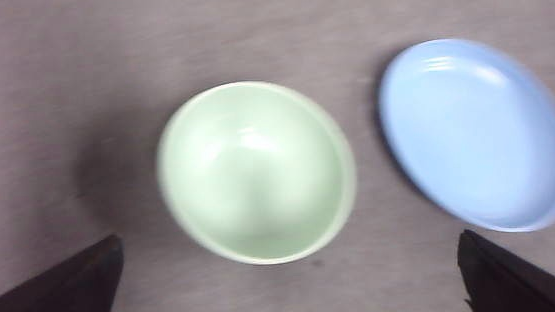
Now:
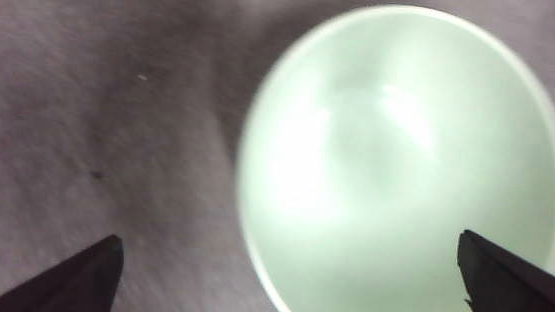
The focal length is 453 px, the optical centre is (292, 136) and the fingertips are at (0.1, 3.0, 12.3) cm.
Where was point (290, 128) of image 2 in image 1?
[193, 152]
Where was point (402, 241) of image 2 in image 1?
[269, 212]
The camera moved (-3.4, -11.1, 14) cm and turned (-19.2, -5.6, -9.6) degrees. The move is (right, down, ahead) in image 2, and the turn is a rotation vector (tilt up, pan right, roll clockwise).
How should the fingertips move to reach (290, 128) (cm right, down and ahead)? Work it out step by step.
Match in image 1: (193, 152)
Lens distortion: small
Without the rotation = (193, 152) rotated by (19.2, 5.6, 9.6) degrees = (247, -16)
Shift in y = -16 − 128 = -144 px
Pixels from centre = -16 − 136 = -152 px
Depth = (focal length × move down − pixels from centre × move ahead) / shift = (453 × (-11.1) − (-152) × 14) / (-144) = (-5028.3 − (-2128)) / (-144) = -2900.3 / (-144) = 20.1 cm
Right of the camera = (x − centre x) × depth / focal length = (290 − 292) × 20.1 / 453 = -0.1 cm
Down from the camera = (y − centre y) × depth / focal length = (128 − 136) × 20.1 / 453 = -0.4 cm
From the fingertips = (right, down, depth) − fingertips = (-0.1, -0.4, 20.1) − (0.1, 3.0, 12.3) = (-0.2, -3.4, 7.8) cm
Between the fingers? no
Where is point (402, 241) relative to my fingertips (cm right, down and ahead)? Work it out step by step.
Match in image 1: (269, 212)
Lens distortion: small
Without the rotation = (269, 212) rotated by (19.2, 5.6, 9.6) degrees = (314, 58)
Shift in y = 58 − 241 = -183 px
Pixels from centre = 58 − 136 = -78 px
Depth = (focal length × move down − pixels from centre × move ahead) / shift = (453 × (-11.1) − (-78) × 14) / (-183) = (-5028.3 − (-1092)) / (-183) = -3936.3 / (-183) = 21.5 cm
Right of the camera = (x − centre x) × depth / focal length = (402 − 292) × 21.5 / 453 = 5.2 cm
Down from the camera = (y − centre y) × depth / focal length = (241 − 136) × 21.5 / 453 = 5.0 cm
From the fingertips = (right, down, depth) − fingertips = (5.2, 5.0, 21.5) − (0.1, 3.0, 12.3) = (5.1, 2.0, 9.2) cm
Between the fingers? no
